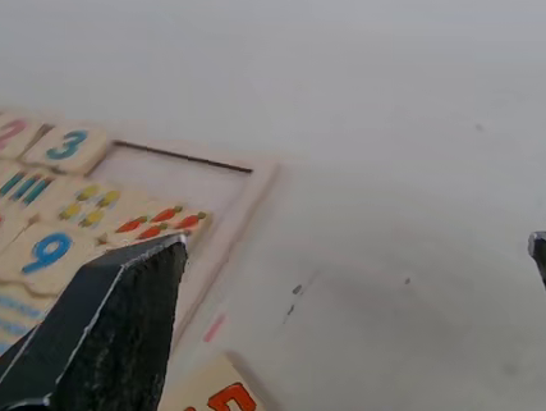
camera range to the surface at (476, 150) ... 0.22 metres
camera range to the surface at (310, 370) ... 0.16 metres
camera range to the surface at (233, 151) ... 0.24 metres
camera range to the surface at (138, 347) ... 0.08 metres
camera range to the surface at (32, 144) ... 0.25 metres
